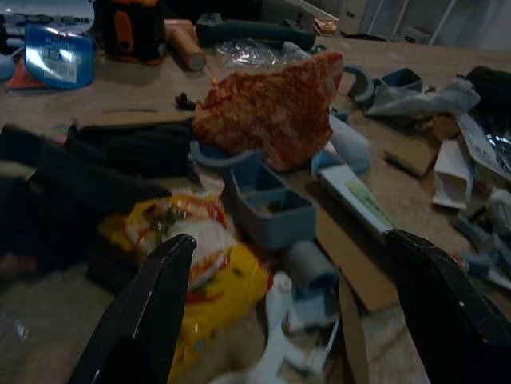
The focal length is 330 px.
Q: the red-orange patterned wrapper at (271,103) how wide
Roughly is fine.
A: 13 centimetres
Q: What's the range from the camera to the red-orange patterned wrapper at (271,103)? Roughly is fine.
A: 31 centimetres
